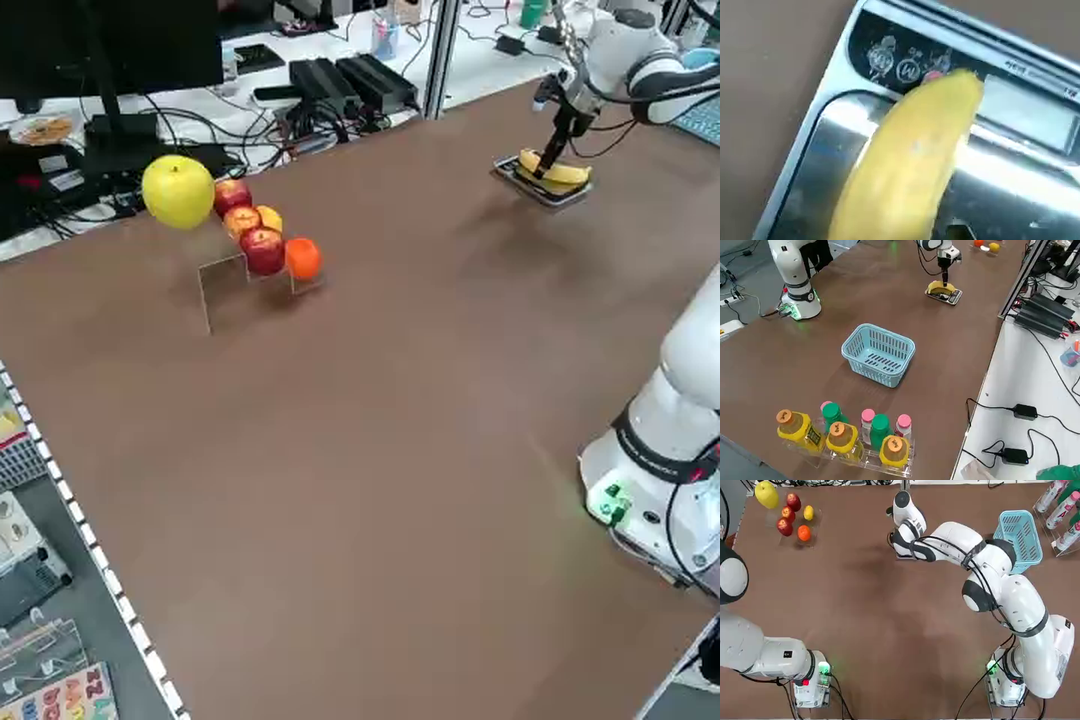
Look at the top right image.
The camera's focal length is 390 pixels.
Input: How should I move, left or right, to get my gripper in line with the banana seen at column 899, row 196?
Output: right
